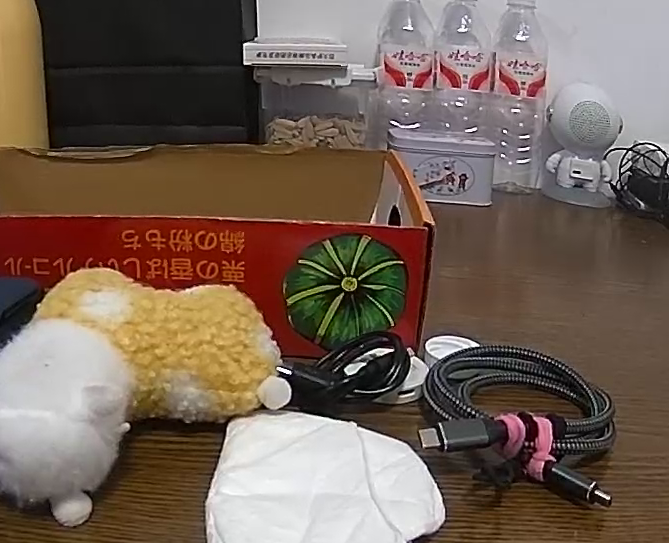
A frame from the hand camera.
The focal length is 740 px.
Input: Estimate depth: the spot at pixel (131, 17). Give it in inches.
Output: around 27.8 in
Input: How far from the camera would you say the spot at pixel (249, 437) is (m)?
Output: around 0.274 m
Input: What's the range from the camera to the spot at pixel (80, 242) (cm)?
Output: around 34.3 cm
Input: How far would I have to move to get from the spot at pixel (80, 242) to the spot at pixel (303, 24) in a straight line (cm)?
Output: around 54.6 cm
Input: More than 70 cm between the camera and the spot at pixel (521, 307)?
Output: no
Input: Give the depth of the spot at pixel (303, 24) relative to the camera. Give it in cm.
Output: around 81.2 cm
